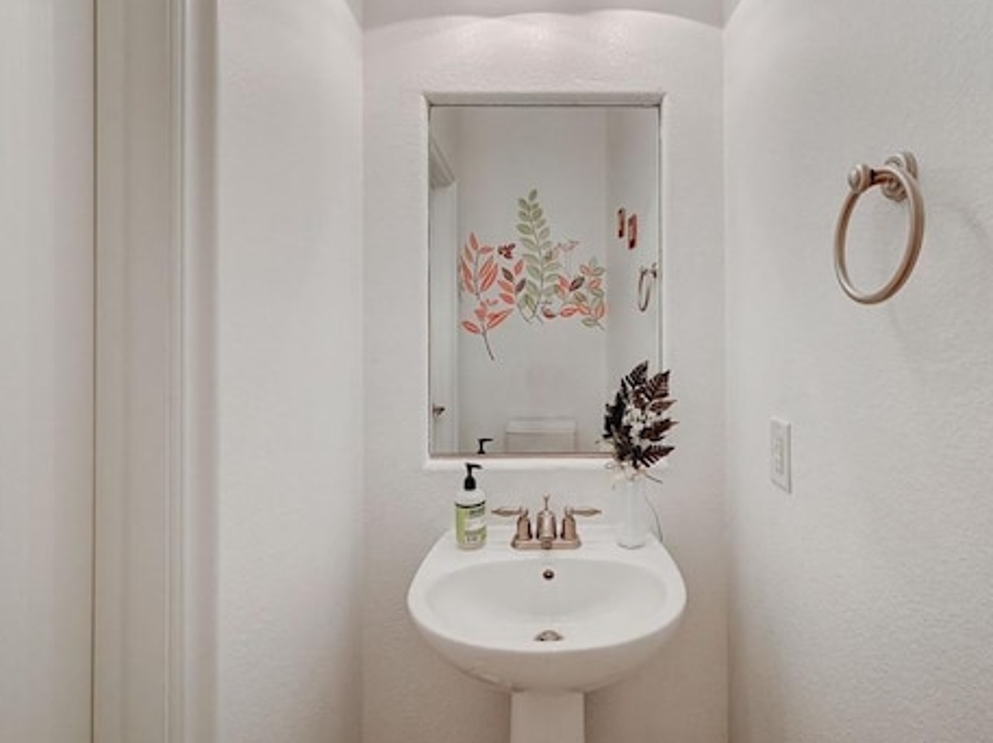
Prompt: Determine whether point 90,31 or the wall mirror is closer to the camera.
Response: point 90,31

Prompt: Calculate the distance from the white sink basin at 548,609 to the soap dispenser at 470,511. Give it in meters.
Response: 0.26

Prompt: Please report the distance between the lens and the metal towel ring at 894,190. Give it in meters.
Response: 0.94

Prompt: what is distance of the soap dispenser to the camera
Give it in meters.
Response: 1.51

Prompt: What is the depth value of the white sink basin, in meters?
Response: 1.47

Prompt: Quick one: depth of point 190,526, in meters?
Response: 1.01

